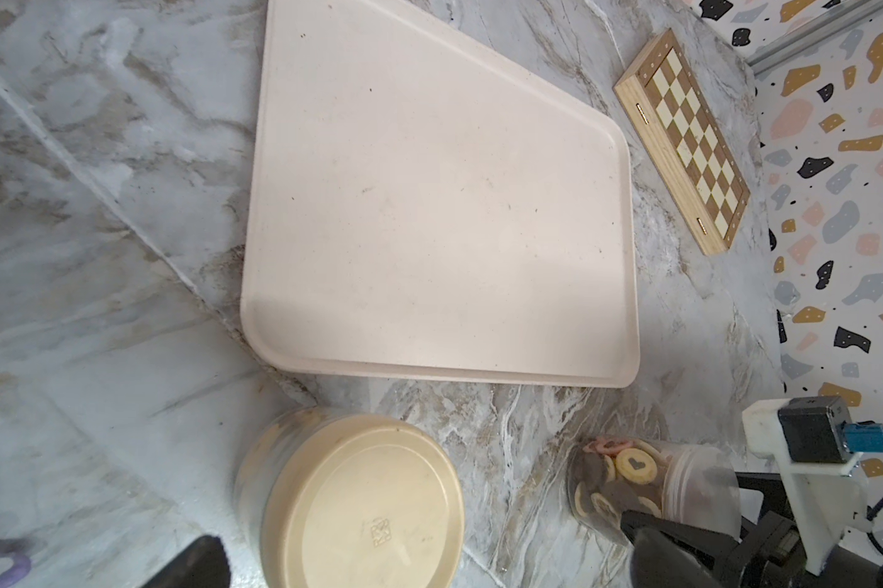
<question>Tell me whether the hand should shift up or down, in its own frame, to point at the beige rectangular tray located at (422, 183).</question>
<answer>up</answer>
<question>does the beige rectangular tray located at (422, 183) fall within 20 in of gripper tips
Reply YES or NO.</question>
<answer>YES</answer>
